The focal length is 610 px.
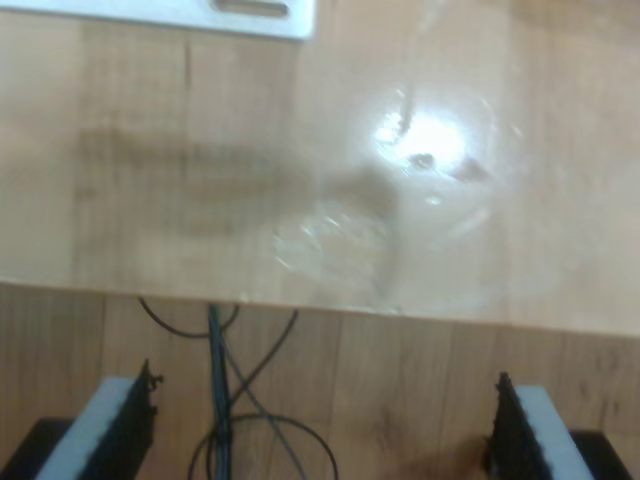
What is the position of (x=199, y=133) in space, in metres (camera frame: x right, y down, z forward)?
(-0.053, -0.043, 0.254)

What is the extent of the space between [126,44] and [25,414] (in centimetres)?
83.6

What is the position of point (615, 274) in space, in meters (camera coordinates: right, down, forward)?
(0.129, 0.016, 0.276)

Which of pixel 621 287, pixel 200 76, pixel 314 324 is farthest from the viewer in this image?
pixel 314 324

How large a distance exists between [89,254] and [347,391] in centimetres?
70.9

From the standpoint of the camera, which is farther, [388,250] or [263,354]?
[263,354]

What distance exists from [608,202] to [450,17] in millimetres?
106

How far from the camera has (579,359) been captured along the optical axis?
930 millimetres

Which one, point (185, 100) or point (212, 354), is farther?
point (212, 354)

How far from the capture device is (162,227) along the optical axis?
0.259 m

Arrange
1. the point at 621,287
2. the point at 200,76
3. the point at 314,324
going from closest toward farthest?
the point at 200,76 < the point at 621,287 < the point at 314,324

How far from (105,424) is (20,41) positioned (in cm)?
19.4

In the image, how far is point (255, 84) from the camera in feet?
0.829

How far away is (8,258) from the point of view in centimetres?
25.5

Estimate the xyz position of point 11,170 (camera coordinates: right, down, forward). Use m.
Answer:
(-0.129, -0.028, 0.251)

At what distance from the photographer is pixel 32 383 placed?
907 mm

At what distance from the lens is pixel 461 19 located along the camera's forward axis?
10.06 inches

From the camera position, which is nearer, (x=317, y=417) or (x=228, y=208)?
(x=228, y=208)

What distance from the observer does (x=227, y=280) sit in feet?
0.865

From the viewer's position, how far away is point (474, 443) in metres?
0.954

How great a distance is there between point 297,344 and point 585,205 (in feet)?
2.240

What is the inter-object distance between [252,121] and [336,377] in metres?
0.711

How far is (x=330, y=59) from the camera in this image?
25.3 cm
